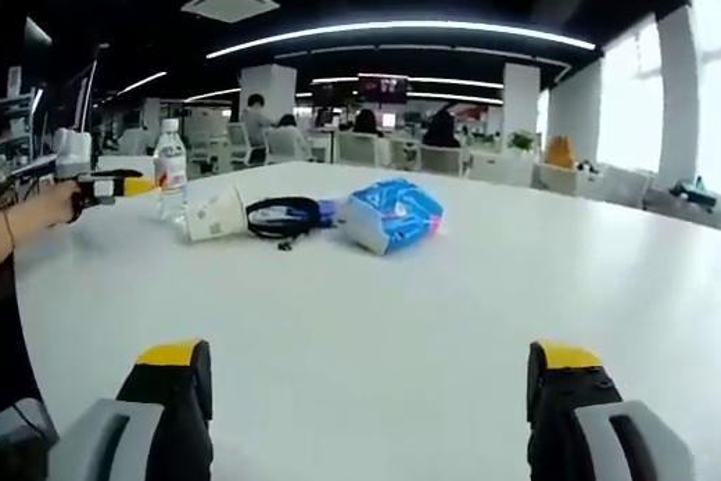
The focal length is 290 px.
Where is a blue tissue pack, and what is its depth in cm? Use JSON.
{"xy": [387, 216], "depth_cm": 38.6}
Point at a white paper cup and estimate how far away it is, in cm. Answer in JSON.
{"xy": [218, 216], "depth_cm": 36.5}
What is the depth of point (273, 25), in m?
4.013
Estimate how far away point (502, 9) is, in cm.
314.6
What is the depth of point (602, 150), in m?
2.897
